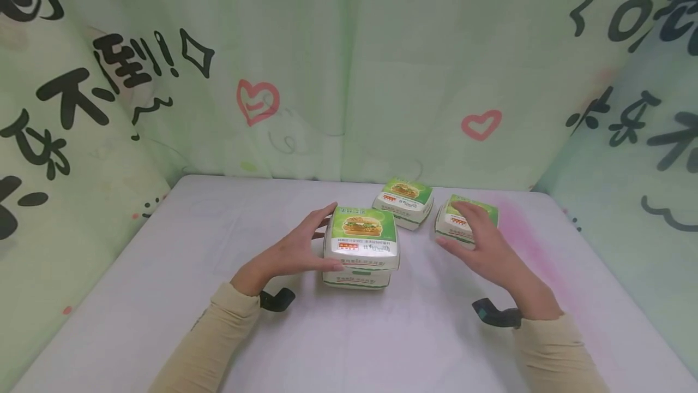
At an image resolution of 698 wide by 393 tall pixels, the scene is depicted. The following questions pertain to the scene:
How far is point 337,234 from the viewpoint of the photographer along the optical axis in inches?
16.61

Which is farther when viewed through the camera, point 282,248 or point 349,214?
point 349,214

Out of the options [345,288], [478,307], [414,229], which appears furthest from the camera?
[414,229]

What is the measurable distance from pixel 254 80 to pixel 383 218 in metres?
0.419

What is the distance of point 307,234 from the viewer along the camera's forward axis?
1.364 feet

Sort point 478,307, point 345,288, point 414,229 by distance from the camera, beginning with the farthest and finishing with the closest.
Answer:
point 414,229, point 345,288, point 478,307

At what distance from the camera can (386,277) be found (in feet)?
1.498

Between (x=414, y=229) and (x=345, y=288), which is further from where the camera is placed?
(x=414, y=229)

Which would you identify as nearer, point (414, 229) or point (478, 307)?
point (478, 307)

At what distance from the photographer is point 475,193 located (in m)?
0.720

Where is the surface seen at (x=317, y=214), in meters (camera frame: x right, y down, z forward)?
(-0.037, 0.035, 0.447)

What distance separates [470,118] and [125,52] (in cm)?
71.9

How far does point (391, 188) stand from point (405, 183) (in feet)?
0.133

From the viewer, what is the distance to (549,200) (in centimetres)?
69.6

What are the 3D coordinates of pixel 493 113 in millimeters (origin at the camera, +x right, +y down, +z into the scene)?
(332, -198, 572)

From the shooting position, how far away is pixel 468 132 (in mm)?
607

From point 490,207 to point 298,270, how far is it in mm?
424

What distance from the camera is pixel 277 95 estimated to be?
22.96 inches

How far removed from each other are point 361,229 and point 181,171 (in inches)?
22.85

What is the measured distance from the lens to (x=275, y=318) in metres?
0.454

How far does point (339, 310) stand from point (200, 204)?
430mm

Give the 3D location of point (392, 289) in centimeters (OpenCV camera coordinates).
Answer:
(9.8, 19.4, 49.7)

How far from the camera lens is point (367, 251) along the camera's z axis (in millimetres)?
400
